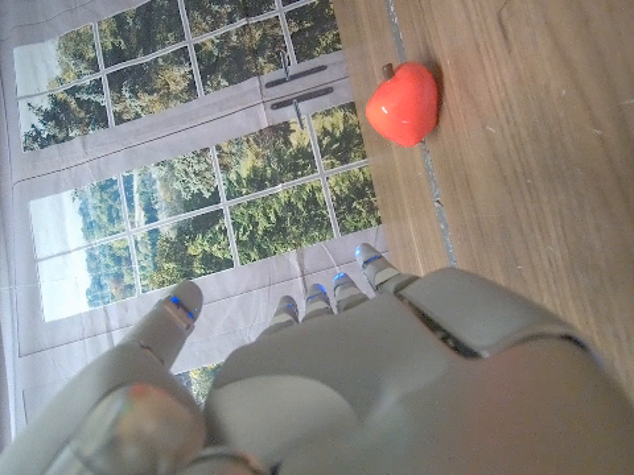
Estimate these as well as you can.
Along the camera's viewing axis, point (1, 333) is 539mm out.
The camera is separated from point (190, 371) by 527mm.
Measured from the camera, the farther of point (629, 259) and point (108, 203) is point (108, 203).
